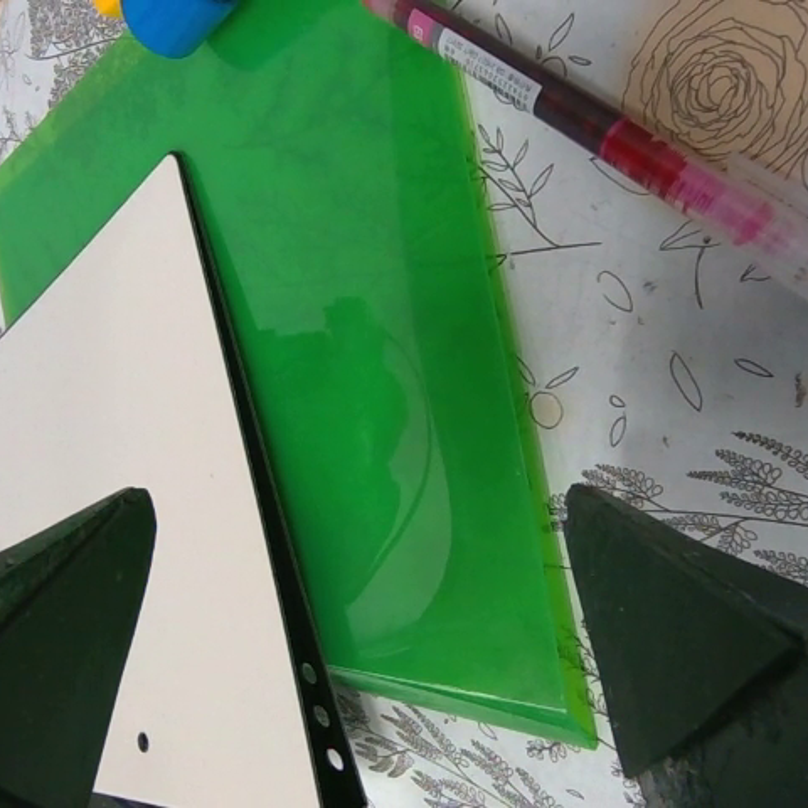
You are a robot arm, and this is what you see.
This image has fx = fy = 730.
(1) Quick check: fingertips to the green sheet located at (312, 116), along the approach axis, how far? Measure in m. Round it.
Solution: Around 0.12 m forward.
(2) Do we move right or left to line up with the green sheet located at (312, 116)?
Solution: Left!
